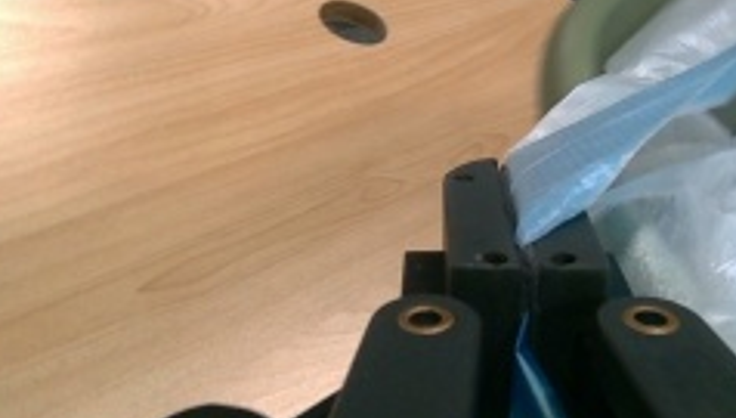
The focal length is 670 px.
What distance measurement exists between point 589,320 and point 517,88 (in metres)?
0.424

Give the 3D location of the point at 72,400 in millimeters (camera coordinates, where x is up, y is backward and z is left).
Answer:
(-71, -261, 108)

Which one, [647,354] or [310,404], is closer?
[647,354]

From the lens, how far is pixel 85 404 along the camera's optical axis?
26.1 cm

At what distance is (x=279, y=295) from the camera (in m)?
0.315

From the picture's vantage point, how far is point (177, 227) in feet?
1.063

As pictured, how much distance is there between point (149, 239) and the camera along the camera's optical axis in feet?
1.036

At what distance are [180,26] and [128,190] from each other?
134 mm

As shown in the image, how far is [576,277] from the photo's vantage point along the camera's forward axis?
84 mm

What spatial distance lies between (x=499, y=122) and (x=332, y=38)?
125 millimetres

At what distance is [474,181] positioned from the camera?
116 millimetres

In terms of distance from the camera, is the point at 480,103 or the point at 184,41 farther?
the point at 480,103

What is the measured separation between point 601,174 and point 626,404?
0.044 m

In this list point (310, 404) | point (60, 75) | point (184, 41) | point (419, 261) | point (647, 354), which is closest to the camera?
point (647, 354)

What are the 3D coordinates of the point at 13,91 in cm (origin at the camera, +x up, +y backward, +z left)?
(5.7, -35.1, 16.9)

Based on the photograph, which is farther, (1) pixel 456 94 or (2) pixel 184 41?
(1) pixel 456 94

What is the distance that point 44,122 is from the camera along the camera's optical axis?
34.4cm

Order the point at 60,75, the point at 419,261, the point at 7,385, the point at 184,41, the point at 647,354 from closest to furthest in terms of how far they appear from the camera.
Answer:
the point at 647,354, the point at 419,261, the point at 7,385, the point at 60,75, the point at 184,41

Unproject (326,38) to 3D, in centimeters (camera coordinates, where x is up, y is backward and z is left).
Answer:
(11.2, -45.6, 2.6)

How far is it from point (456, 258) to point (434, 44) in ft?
1.398

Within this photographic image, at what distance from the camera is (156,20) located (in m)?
0.418

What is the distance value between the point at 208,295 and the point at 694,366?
0.860 feet

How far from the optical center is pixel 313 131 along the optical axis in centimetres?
39.4
